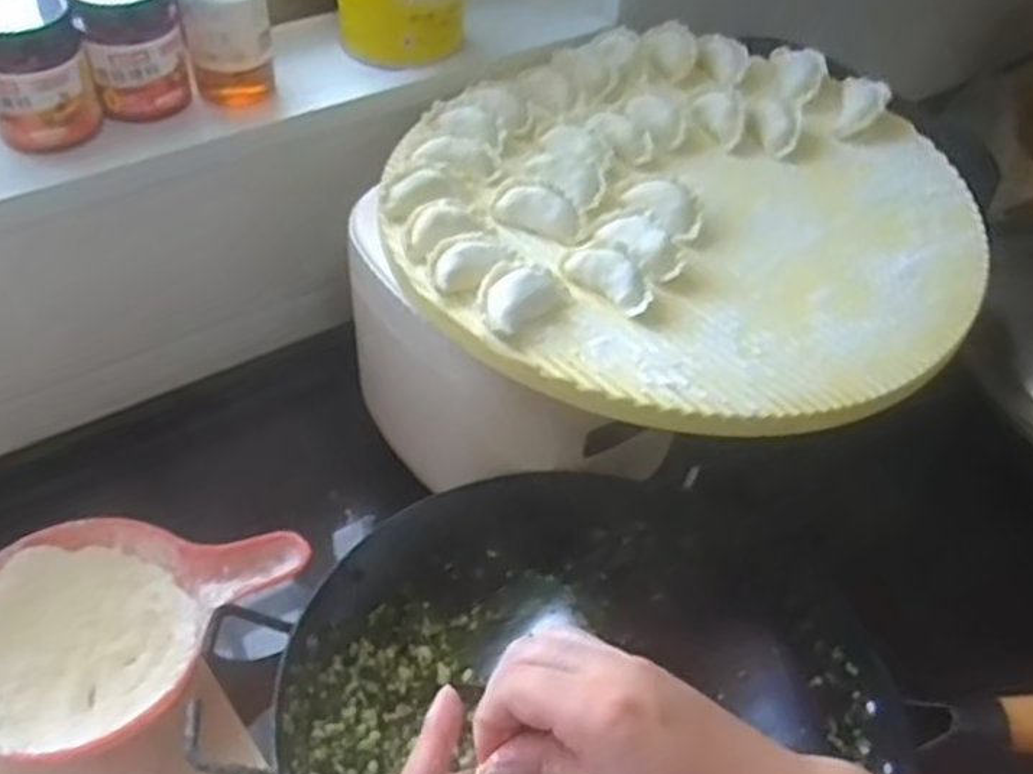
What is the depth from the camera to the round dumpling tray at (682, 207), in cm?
62.6
